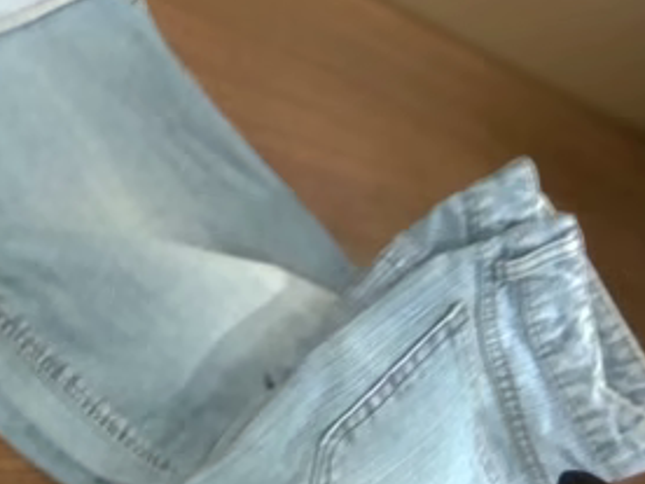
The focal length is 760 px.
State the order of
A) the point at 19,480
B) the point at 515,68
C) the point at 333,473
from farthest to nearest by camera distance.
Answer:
1. the point at 515,68
2. the point at 333,473
3. the point at 19,480

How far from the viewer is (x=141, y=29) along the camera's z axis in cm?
42.2

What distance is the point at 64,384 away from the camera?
0.316m

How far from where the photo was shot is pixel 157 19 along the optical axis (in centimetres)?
44.8

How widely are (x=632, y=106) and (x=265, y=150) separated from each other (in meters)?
0.545

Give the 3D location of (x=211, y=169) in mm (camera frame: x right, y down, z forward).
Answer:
(-65, -42, 435)

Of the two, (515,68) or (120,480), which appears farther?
(515,68)

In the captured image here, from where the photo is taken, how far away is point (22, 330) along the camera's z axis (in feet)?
1.016

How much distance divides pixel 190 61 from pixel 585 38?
42.9 centimetres

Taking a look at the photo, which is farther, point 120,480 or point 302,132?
point 302,132

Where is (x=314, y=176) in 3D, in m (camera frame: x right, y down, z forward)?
(-0.007, -0.043, 0.500)

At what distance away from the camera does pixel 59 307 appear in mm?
328

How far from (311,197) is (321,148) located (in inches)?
1.67

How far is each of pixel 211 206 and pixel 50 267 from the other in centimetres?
11.5

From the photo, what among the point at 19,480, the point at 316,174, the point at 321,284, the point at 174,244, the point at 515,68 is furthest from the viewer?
the point at 515,68

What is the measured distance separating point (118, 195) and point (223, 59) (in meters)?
0.139

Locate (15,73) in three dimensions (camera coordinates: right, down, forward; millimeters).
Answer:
(-154, -85, 361)

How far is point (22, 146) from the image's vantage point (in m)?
0.351

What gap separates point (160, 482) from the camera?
0.327 m

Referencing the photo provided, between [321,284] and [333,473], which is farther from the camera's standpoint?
[321,284]

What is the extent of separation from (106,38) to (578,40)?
0.489m

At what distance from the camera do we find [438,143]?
2.041 ft

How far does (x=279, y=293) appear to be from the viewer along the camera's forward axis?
407mm
